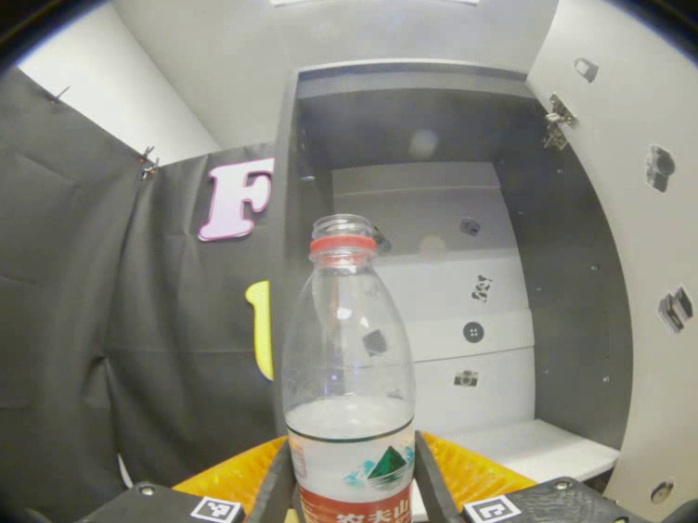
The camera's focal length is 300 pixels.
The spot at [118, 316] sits 0.716 metres from the camera.
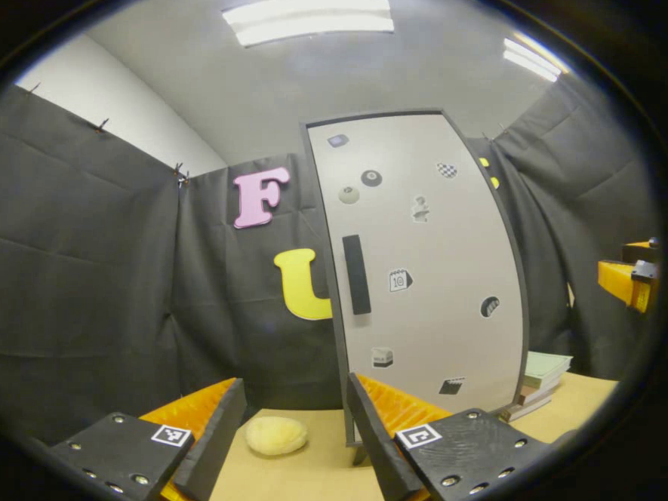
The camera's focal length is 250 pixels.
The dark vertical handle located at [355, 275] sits 0.444 metres from the camera.
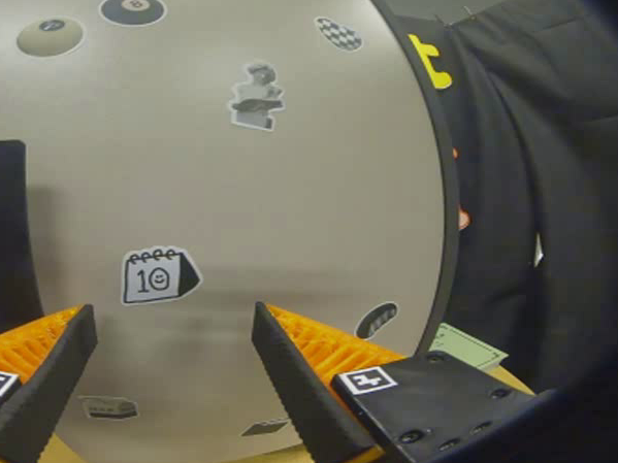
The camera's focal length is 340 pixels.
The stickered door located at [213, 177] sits 0.172 metres from the camera.
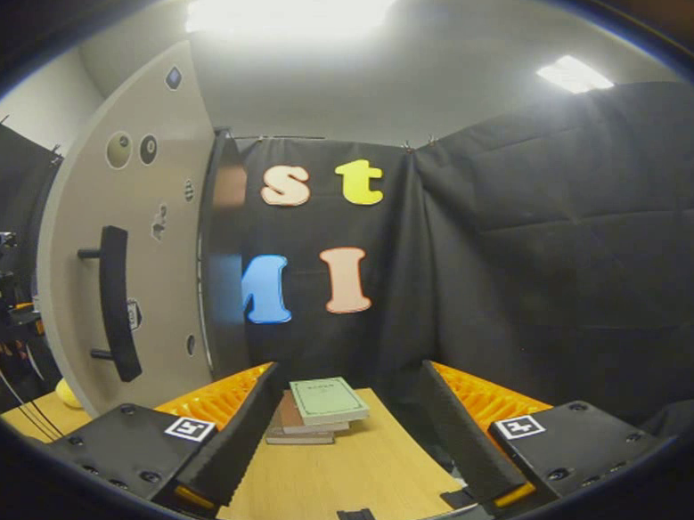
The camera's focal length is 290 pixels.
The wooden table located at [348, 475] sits 0.471 metres from the camera.
